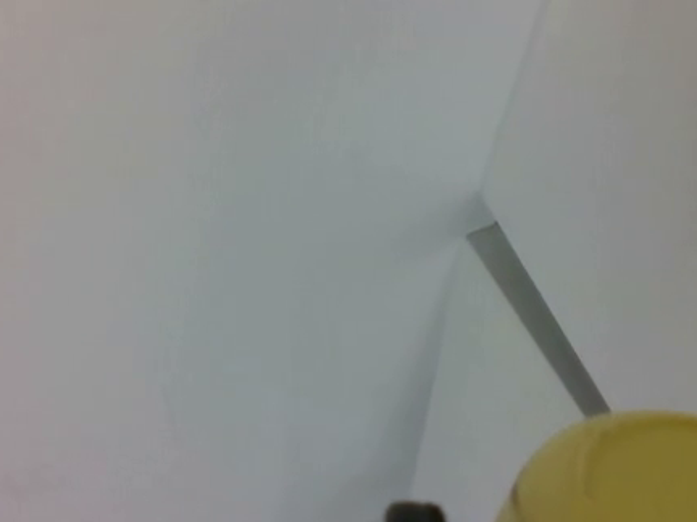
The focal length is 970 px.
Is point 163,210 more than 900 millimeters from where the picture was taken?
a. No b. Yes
a
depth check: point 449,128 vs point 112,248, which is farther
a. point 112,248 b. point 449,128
b
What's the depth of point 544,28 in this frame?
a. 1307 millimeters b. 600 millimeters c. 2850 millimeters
b
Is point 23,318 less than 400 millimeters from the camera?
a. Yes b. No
b
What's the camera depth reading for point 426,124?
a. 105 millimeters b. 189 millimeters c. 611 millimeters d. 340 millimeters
c
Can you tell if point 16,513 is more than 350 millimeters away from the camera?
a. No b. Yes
b
